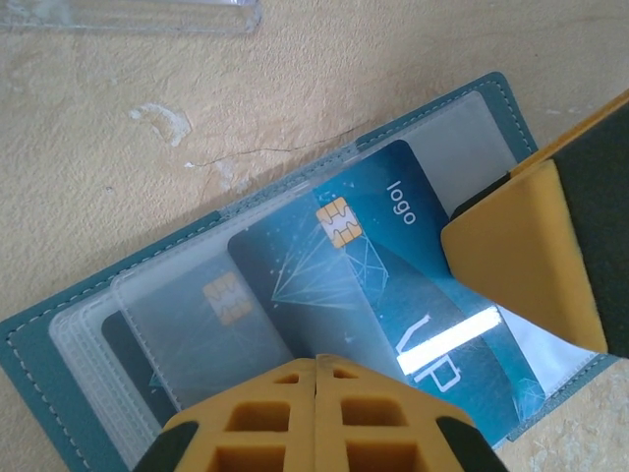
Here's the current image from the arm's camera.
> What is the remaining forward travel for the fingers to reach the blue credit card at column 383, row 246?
1.9 cm
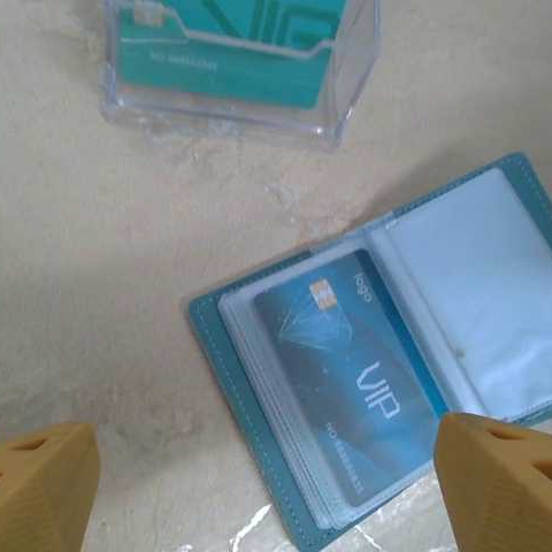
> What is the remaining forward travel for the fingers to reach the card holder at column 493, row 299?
8.9 cm
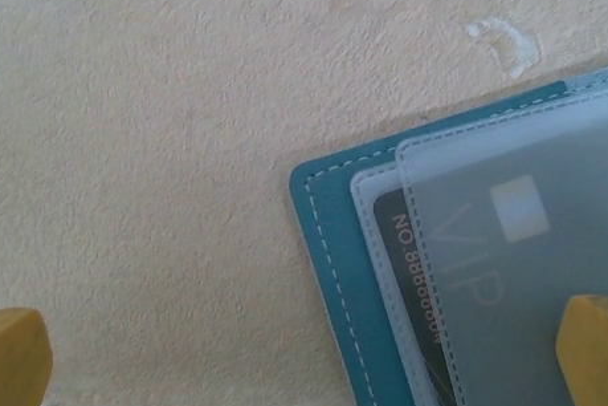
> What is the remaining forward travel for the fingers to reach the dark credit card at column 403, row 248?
1.1 cm
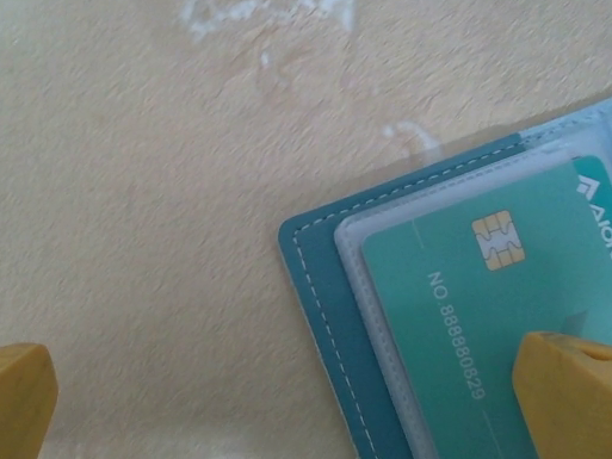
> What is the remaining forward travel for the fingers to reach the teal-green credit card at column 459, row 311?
0.6 cm
